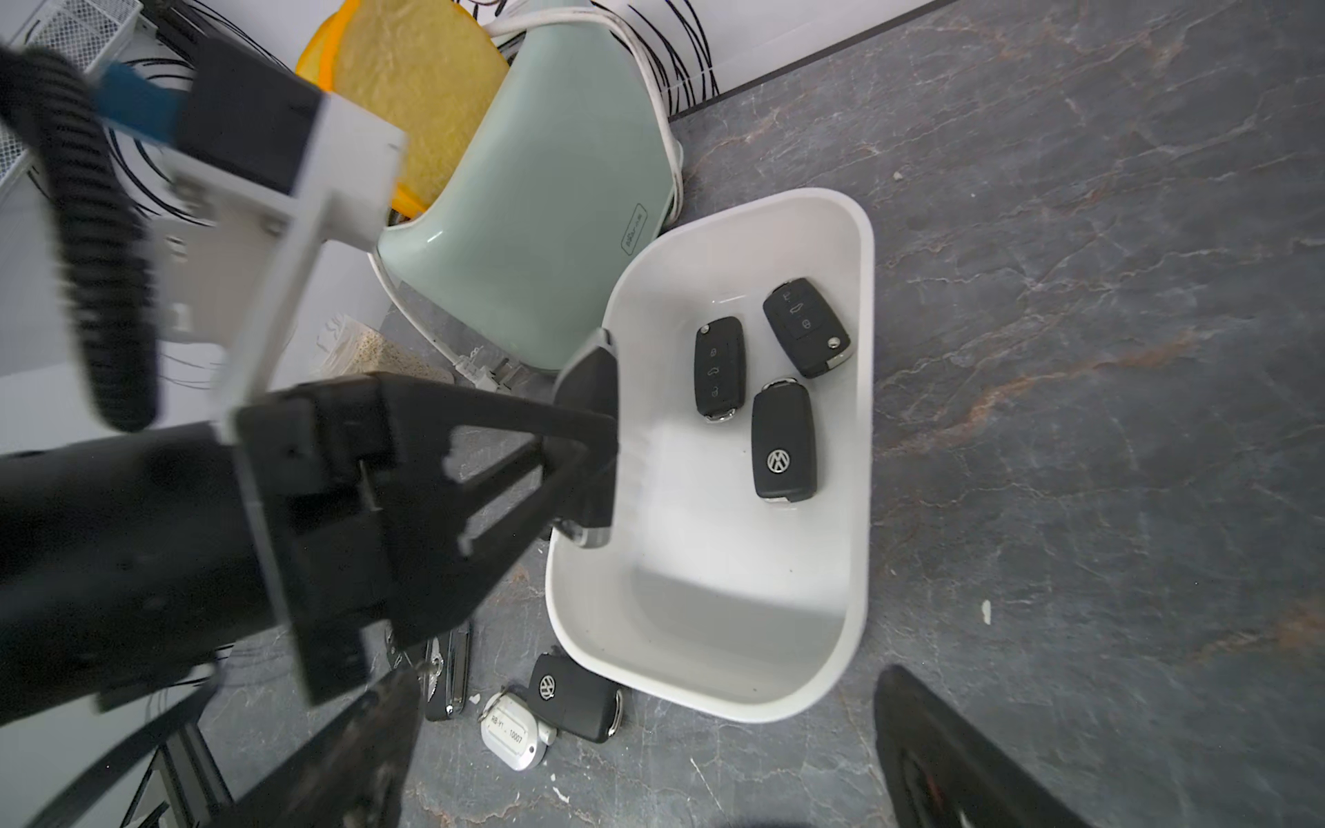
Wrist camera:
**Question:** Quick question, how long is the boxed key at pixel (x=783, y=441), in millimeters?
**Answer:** 66 mm

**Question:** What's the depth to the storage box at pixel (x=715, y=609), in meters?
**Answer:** 0.258 m

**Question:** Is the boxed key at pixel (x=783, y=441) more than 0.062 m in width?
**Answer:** No

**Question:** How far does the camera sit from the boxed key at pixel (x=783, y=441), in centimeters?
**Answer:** 25.7 cm

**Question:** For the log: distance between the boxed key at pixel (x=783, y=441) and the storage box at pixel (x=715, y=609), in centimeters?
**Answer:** 9.5 cm

